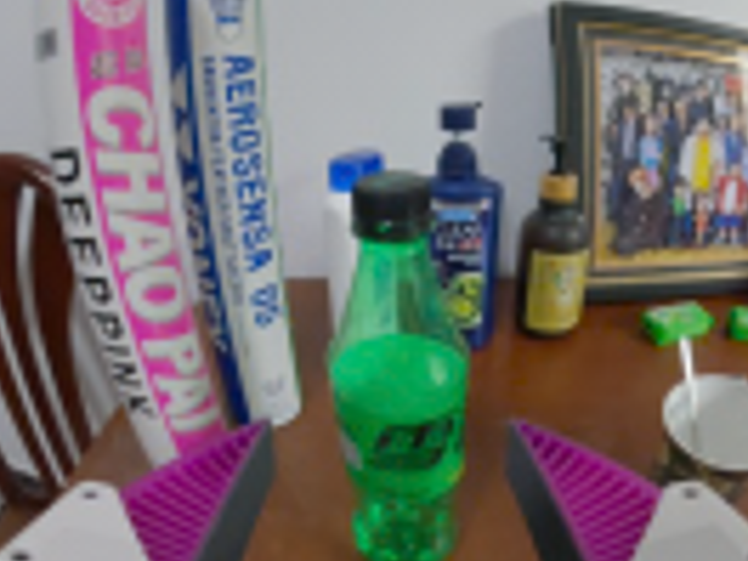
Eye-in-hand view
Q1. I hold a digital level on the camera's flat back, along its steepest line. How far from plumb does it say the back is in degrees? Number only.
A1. 27

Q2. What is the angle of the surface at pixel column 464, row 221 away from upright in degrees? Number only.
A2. 2

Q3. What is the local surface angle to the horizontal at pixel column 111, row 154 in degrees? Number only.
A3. 90

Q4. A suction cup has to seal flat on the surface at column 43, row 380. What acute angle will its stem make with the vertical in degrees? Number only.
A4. 83

